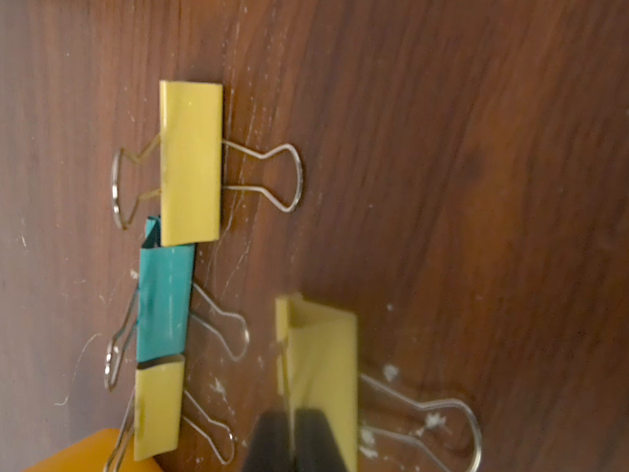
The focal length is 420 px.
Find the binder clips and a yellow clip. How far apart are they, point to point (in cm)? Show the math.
Binder clips: at (191, 161), depth: about 14.1 cm
Yellow clip: at (326, 358), depth: about 12.1 cm
Gap in the image plane: about 6.8 cm
Depth gap = 14.1 - 12.1 = 2.0 cm
Distance = sqrt(gap in the image plane^2 + depth gap^2) = sqrt(6.8^2 + 2.0^2) = 7.1 cm
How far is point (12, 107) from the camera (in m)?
0.287
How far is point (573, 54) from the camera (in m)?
0.079
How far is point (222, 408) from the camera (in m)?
0.179
